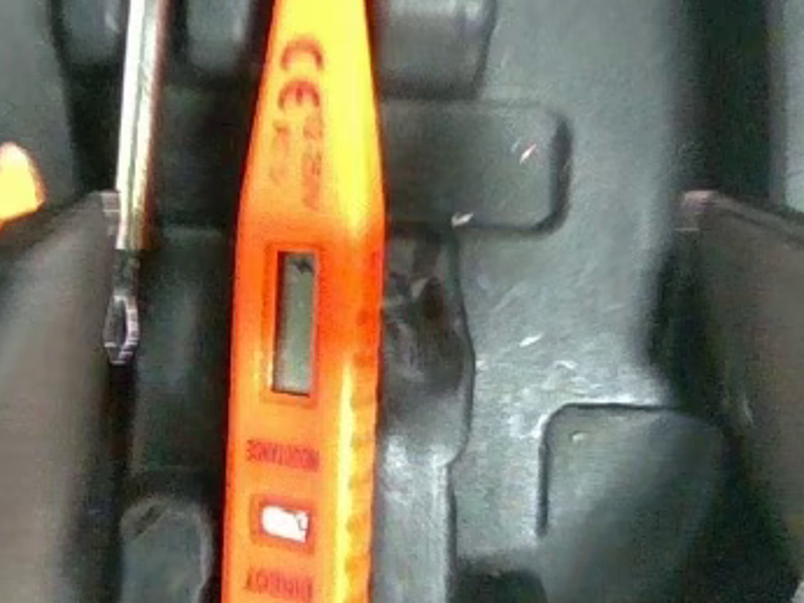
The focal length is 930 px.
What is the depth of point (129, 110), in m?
0.116
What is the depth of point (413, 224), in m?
0.127
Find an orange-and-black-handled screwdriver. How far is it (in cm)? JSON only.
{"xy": [311, 238], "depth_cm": 10.9}
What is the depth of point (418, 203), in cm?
12.7
